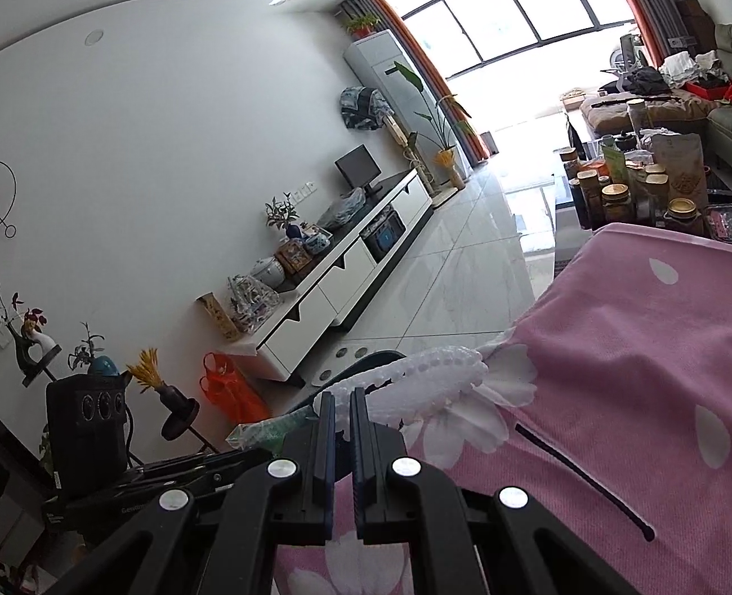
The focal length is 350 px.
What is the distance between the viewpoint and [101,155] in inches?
51.02

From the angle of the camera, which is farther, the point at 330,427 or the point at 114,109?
the point at 114,109

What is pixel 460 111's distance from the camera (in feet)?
9.630

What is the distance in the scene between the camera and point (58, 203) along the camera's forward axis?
1.131 meters

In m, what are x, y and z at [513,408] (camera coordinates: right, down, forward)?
(0.099, 0.071, 0.206)

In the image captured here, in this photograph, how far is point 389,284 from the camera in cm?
210.8

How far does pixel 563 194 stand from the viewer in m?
1.126

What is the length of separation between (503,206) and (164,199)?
2.110 m

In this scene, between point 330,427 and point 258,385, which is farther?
point 258,385

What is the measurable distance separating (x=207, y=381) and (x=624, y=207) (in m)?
1.739

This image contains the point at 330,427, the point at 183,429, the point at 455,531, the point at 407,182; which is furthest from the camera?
the point at 407,182

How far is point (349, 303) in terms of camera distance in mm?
1927

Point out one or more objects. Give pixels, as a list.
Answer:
- foam sleeve [427,375]
- wrapper [263,431]

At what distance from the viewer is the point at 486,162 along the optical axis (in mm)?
3225

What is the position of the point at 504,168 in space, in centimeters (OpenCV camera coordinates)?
(128.1, -118.5, 284.2)

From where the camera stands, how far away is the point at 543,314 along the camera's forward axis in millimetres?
244

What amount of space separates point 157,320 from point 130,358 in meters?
0.234

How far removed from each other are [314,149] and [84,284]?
1800 mm
